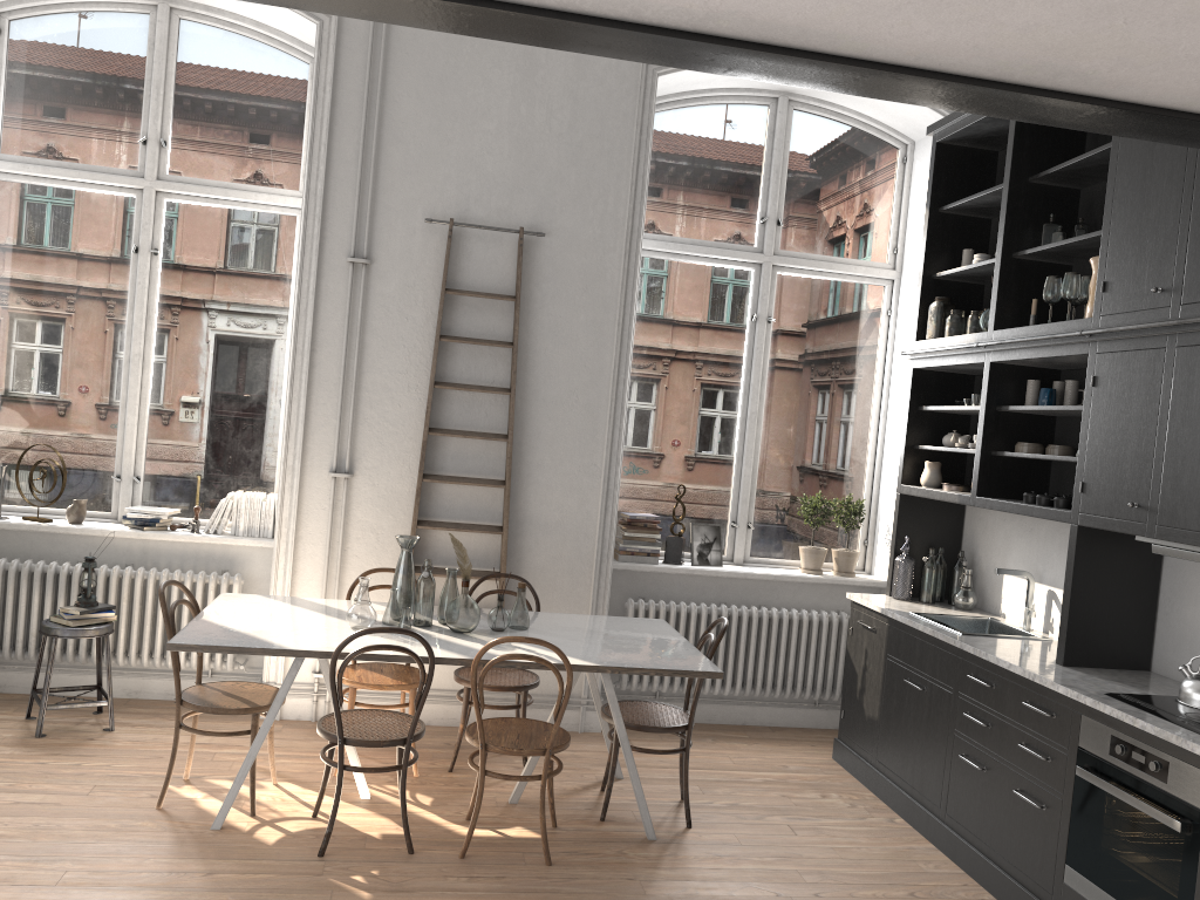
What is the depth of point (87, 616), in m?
5.26
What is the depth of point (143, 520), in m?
5.81
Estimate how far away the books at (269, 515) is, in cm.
596.8
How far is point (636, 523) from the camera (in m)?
6.29
